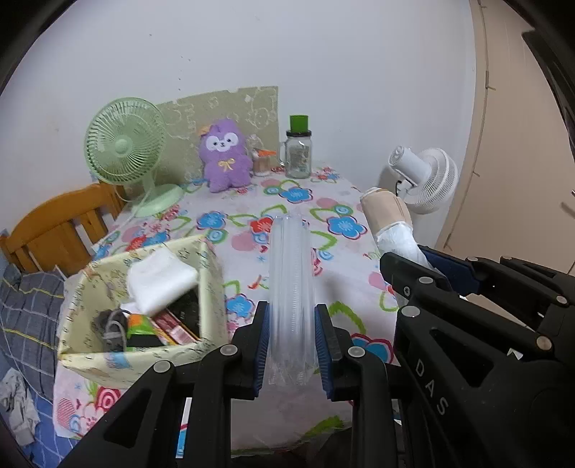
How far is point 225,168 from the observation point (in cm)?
54.9

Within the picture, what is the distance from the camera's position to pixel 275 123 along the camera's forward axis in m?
0.63

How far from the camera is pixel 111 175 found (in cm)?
37.2

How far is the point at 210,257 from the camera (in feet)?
0.81

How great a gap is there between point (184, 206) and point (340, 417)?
0.57 m

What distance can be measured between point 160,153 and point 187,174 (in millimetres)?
226

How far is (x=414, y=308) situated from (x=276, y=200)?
48.3 centimetres

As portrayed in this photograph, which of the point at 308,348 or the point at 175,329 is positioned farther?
the point at 175,329

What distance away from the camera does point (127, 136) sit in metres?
0.33

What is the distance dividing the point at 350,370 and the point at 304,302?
5.1 centimetres

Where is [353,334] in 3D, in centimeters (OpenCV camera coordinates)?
(8.1, 10.5, 25.8)

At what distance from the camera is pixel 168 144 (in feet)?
1.85

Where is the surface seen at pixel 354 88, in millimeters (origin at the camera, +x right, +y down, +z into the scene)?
(229, -574, 601)

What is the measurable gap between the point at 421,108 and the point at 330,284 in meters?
0.92

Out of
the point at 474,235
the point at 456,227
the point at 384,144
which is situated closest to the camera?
the point at 384,144

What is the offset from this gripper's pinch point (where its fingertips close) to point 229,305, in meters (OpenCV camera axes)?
(-0.084, 0.040, 0.167)

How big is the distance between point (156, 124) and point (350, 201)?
1.646ft

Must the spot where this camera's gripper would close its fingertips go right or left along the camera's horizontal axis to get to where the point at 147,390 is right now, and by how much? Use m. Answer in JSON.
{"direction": "left", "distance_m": 0.046}

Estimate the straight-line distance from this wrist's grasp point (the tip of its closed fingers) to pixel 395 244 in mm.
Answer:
80

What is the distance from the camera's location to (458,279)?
9.7 centimetres

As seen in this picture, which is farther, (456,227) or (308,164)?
(456,227)

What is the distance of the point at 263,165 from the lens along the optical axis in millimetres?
635

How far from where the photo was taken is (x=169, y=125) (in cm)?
52.7

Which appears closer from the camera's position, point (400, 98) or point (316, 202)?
point (316, 202)

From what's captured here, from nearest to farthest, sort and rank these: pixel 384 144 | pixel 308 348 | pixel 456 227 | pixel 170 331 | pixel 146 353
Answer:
pixel 308 348 → pixel 146 353 → pixel 170 331 → pixel 384 144 → pixel 456 227

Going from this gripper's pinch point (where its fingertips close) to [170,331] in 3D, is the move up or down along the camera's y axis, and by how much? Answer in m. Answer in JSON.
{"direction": "down", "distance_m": 0.045}

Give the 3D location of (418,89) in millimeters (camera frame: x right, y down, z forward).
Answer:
(545, -687, 624)
